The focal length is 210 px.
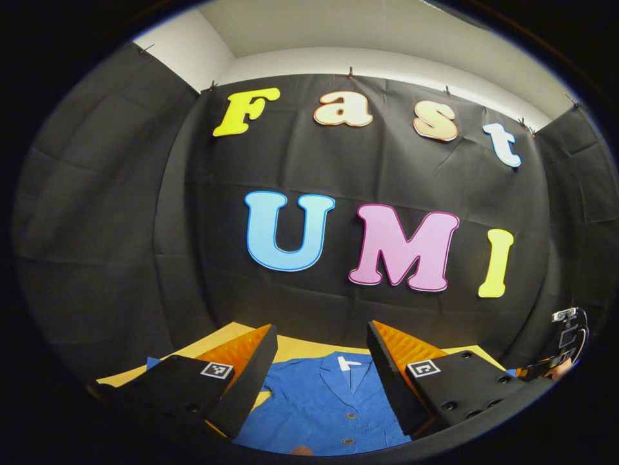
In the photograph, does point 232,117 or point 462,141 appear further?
point 232,117

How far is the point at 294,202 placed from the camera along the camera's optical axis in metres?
0.719

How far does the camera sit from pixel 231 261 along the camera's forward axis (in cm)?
77.2

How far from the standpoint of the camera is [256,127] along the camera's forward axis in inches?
29.09

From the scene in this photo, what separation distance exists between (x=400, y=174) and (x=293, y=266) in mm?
524

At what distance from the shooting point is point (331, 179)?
69.5cm

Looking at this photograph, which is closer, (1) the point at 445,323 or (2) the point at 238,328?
(1) the point at 445,323

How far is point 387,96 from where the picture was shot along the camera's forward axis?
642 mm

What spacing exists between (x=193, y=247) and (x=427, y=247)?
939 millimetres

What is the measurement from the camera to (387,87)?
0.643 metres

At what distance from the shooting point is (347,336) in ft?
2.302

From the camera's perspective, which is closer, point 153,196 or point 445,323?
point 445,323

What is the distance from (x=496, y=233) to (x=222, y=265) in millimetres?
1092

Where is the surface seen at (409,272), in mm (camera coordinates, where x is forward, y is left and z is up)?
(634, -342, -153)

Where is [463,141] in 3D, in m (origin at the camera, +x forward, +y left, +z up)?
(0.566, -0.597, 0.413)

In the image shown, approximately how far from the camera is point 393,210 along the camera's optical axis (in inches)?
25.27

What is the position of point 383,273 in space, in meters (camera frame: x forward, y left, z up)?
(0.657, -0.253, -0.158)

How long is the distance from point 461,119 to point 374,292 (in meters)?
0.898

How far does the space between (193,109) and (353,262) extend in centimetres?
118.0

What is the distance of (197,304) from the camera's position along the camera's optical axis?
82.3 centimetres

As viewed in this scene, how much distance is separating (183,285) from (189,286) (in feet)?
0.106
